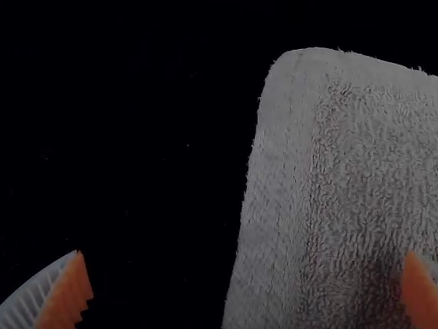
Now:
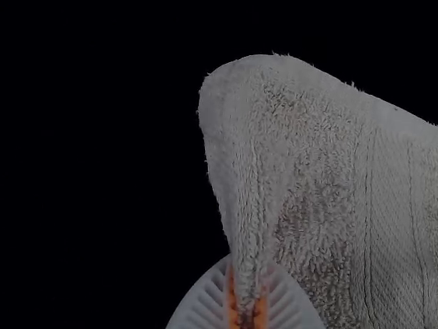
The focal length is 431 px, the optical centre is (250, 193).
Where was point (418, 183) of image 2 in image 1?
out of view
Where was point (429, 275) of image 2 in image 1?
out of view
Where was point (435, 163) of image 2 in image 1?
out of view
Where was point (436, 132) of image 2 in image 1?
out of view
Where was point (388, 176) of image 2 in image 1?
out of view
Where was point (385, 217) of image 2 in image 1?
out of view
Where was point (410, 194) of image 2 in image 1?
out of view
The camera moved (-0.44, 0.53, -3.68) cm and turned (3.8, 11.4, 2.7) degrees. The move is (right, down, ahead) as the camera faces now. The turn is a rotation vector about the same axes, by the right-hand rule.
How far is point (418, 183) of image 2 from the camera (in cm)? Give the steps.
In image 1: out of view, so can't triangulate
Depth by eye ≈ 15.8 cm
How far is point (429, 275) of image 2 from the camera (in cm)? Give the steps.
In image 1: out of view, so can't triangulate
Depth by eye ≈ 14.8 cm
